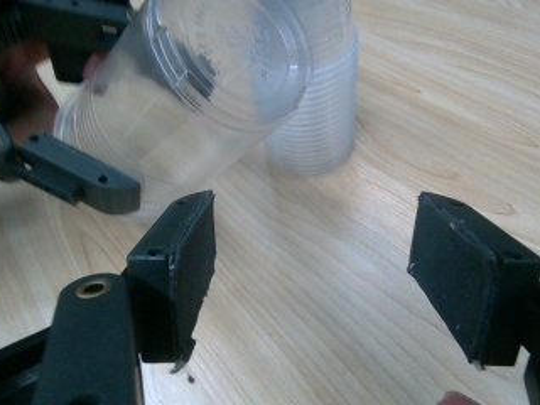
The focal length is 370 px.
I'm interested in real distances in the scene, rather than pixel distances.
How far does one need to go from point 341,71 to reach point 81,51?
5.33 inches

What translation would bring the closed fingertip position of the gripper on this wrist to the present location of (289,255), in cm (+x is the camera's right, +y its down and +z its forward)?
(0.2, 2.9, 13.0)

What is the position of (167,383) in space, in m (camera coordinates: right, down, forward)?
(-0.057, 0.102, 0.207)

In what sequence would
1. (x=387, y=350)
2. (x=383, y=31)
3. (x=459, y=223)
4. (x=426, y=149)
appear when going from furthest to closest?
(x=383, y=31), (x=426, y=149), (x=387, y=350), (x=459, y=223)

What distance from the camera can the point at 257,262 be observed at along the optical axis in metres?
0.24

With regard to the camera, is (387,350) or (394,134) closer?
(387,350)

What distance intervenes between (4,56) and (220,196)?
152 millimetres

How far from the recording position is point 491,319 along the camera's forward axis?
7.1 cm

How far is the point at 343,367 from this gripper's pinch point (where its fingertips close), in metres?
0.12

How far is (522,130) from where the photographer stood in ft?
0.89

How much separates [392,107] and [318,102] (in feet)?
0.39

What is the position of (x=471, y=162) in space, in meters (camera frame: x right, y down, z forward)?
(0.147, -0.029, 0.263)

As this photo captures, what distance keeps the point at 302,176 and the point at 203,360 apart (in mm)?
144

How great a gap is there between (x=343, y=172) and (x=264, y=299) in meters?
0.11

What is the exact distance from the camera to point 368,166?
275 millimetres

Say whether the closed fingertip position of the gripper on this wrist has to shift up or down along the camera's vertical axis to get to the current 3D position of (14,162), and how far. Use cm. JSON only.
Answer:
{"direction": "up", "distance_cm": 2.0}

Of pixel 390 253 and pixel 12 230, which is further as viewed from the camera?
pixel 12 230

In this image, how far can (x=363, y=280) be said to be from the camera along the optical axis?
0.22 meters

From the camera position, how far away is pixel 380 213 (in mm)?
250

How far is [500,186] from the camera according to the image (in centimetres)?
24.8

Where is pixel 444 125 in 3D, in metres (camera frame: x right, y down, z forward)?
(0.139, -0.061, 0.287)

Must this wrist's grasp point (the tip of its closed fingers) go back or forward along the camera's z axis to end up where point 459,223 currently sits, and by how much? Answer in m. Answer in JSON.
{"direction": "back", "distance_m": 0.030}

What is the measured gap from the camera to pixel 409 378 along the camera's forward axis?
0.19 meters

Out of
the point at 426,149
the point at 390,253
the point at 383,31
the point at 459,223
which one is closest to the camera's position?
the point at 459,223

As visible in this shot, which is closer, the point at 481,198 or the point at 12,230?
the point at 481,198

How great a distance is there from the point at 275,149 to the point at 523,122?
7.62 inches

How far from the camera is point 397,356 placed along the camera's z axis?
0.644 feet
